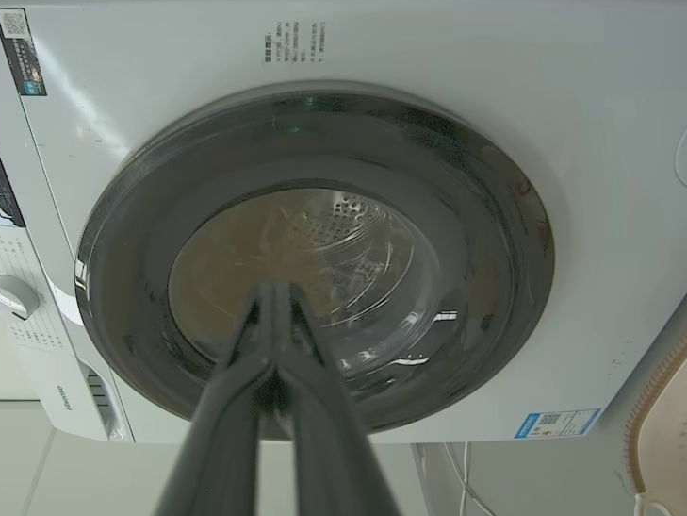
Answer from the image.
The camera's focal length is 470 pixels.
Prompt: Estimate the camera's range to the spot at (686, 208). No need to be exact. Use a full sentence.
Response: The picture puts the spot at (686, 208) at a depth of 21 in.

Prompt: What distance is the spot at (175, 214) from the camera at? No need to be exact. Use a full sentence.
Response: Seen from the camera, the spot at (175, 214) lies at a depth of 16 in.

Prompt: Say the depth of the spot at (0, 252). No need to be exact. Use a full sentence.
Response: The estimated depth of the spot at (0, 252) from the camera is 18 in.

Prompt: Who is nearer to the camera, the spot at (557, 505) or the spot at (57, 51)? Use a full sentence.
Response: Weighing the spot at (557, 505) against the spot at (57, 51) for camera distance, the nearer is the spot at (57, 51).

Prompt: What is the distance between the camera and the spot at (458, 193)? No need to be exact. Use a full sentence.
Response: In this image, the depth of the spot at (458, 193) is roughly 17 in.

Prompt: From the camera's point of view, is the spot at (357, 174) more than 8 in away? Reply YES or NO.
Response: YES

